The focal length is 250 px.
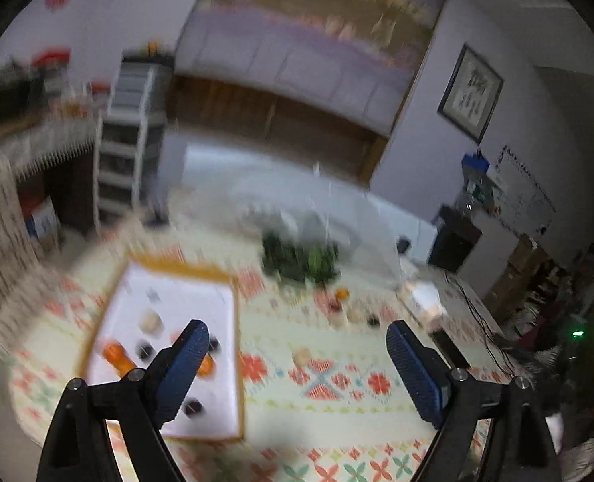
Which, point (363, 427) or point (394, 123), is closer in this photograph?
point (363, 427)

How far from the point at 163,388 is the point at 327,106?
1598 mm

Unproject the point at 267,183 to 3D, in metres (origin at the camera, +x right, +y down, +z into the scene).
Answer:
(-0.085, -0.166, 0.700)

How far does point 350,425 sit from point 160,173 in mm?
1790

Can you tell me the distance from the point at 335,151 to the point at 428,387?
1.72 metres

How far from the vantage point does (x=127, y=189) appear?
1293 mm

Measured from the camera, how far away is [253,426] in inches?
10.44

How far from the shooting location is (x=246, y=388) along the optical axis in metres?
0.31

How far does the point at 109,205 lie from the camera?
4.342 feet

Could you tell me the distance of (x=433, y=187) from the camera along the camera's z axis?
1655mm

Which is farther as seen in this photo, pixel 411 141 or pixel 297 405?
pixel 411 141

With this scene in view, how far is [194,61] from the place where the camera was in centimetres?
115.7

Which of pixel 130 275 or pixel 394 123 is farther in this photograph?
pixel 394 123

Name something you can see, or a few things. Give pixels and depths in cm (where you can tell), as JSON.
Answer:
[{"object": "yellow-rimmed white tray", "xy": [228, 296], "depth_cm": 46.4}, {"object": "orange", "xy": [342, 294], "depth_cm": 56.9}, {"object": "white mesh food cover", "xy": [364, 219]}]

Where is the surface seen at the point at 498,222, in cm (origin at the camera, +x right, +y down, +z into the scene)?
(196.4, -21.2, 181.7)

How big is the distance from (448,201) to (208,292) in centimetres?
193.6

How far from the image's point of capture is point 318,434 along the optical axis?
280mm

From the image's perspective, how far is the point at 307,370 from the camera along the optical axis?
1.245 feet
